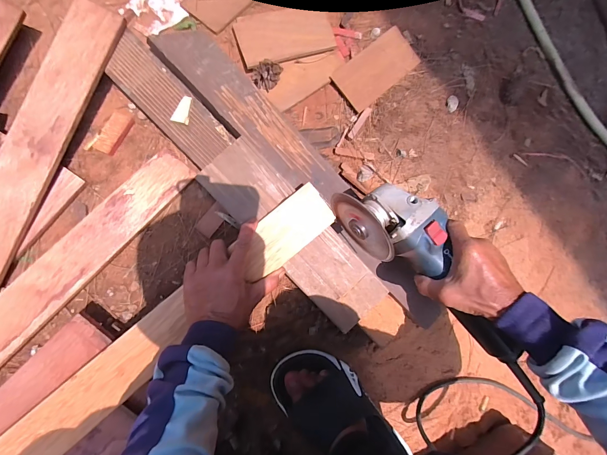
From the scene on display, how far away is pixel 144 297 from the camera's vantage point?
0.427 metres

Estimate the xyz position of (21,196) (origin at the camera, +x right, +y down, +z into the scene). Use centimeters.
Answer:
(-37.1, -4.1, 37.5)

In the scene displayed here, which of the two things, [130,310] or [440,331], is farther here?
[440,331]

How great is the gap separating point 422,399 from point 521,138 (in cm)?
49.1

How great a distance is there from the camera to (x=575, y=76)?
57.4 centimetres

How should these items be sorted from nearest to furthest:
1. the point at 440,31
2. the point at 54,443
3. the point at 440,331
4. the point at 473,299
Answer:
the point at 473,299 < the point at 54,443 < the point at 440,331 < the point at 440,31

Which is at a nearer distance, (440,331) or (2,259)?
(2,259)

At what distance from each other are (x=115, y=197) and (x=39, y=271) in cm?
13.2

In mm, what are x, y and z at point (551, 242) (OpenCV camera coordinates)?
(450, 28, 518)

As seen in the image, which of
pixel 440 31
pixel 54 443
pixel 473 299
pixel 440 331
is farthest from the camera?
pixel 440 31

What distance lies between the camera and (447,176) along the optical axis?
506mm

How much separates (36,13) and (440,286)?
27.67 inches

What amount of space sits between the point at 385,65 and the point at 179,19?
1.153 ft

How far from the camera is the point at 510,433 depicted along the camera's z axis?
43.6cm

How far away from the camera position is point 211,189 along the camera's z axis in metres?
0.394

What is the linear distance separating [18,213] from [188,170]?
0.219 metres

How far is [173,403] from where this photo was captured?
25.1 cm

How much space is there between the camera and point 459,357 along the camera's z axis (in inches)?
18.69

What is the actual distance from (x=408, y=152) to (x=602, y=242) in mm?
411

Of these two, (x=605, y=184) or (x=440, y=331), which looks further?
(x=605, y=184)

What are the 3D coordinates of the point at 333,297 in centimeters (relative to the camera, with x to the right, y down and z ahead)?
(4.2, 9.9, 40.3)

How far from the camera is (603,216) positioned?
21.50 inches

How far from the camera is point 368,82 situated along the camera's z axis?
494 mm
